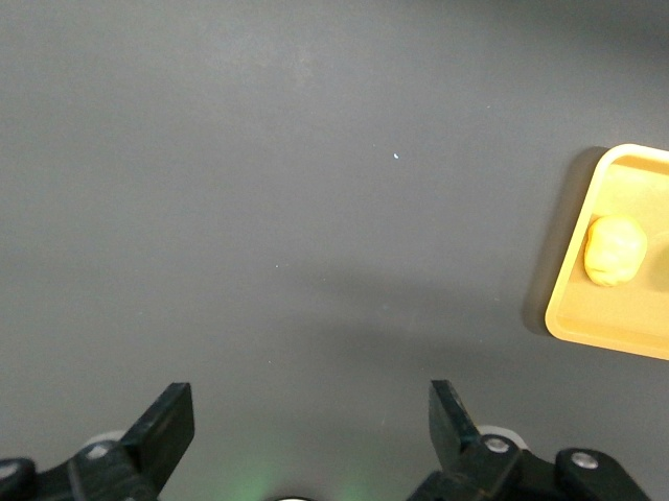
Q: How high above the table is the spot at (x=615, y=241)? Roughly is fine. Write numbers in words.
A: Five centimetres
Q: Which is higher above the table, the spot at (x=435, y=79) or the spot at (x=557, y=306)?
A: The spot at (x=557, y=306)
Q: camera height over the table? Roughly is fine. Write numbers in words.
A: Fifty-four centimetres
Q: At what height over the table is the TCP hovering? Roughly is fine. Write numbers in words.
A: Thirty-nine centimetres
